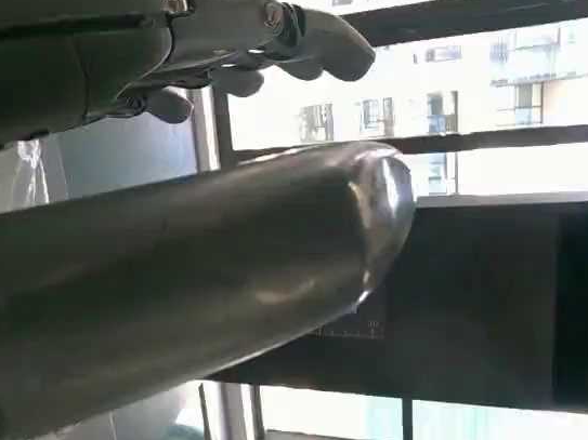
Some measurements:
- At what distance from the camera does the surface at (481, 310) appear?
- 27.9 centimetres
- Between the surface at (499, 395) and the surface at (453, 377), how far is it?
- 2.7 centimetres
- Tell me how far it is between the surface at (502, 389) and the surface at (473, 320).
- 4.5 centimetres
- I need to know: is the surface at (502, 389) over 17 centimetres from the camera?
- Yes
